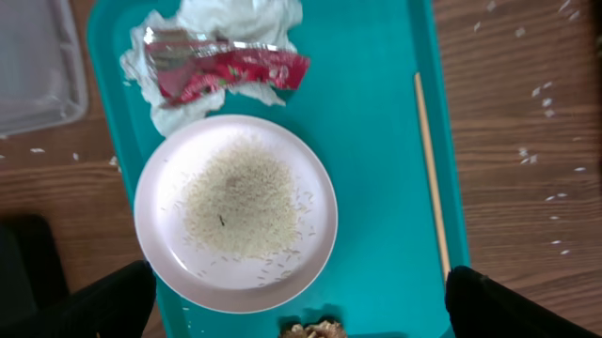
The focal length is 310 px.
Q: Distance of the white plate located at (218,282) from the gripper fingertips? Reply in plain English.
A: The distance separating the white plate from the fingertips is 0.235 m.
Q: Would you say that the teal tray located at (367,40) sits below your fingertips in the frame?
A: No.
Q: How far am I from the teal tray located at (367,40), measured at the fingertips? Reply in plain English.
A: The teal tray is located 0.244 m from the end effector's fingertips.
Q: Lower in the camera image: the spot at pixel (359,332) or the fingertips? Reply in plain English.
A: The spot at pixel (359,332) is lower in the camera image.
